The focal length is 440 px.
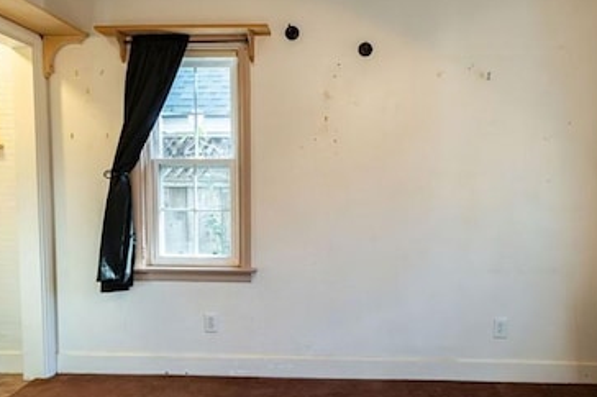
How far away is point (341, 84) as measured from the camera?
9.12 ft

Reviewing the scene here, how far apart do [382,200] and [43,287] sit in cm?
226

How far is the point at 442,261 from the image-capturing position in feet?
9.02

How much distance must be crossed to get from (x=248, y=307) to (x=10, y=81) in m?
2.13

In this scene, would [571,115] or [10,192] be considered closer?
[571,115]

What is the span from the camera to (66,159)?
9.88 feet

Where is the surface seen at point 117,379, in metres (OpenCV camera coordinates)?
(-1.15, 1.17, 2.92)

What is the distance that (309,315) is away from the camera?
286 centimetres

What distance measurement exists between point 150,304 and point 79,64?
1.61 meters

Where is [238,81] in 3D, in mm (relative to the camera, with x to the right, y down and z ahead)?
(-365, -741, 2864)

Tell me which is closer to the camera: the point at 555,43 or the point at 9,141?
the point at 555,43

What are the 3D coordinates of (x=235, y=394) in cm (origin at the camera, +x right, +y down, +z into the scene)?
(-37, 118, 267)

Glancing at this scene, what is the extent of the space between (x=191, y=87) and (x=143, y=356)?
5.88ft

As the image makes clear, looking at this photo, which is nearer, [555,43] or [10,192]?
[555,43]

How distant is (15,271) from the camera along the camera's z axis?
313 cm

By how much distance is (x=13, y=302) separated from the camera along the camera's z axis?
10.3ft

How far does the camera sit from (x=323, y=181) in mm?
2820

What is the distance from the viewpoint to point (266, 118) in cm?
285

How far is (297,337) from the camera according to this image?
2876 millimetres

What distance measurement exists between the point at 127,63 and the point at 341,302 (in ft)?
6.76

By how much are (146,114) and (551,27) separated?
2542 millimetres
